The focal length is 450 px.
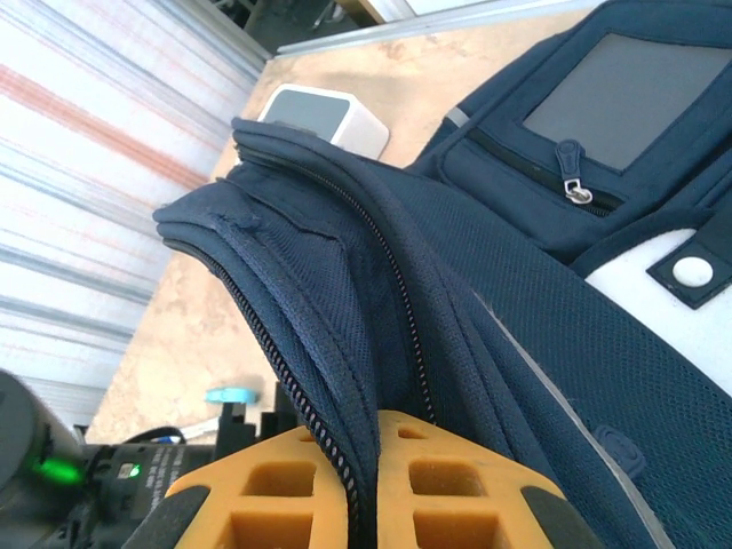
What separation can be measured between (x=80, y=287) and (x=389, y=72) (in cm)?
58.7

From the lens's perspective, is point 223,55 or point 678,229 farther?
point 223,55

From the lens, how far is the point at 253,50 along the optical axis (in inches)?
31.18

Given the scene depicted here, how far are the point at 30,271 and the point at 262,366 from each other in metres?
0.442

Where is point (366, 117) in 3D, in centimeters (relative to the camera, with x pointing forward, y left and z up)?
(46.3, -0.3, 15.9)

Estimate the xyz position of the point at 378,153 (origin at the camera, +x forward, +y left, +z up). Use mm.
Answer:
(489, -16, 128)

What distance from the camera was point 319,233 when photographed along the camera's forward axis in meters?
0.100

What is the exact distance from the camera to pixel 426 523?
0.059 metres

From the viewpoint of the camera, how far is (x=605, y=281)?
0.837ft

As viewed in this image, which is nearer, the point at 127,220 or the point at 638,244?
the point at 638,244

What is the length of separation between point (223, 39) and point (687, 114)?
0.724 meters

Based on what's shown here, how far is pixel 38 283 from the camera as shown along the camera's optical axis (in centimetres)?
68.4

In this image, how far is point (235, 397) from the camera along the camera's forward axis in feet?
1.564

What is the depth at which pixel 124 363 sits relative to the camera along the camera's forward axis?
0.736m

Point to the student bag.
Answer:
(515, 297)

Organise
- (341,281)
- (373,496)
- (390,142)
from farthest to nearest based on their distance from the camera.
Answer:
1. (390,142)
2. (341,281)
3. (373,496)

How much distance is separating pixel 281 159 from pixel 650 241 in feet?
0.748

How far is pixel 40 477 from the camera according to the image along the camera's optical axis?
0.158 meters
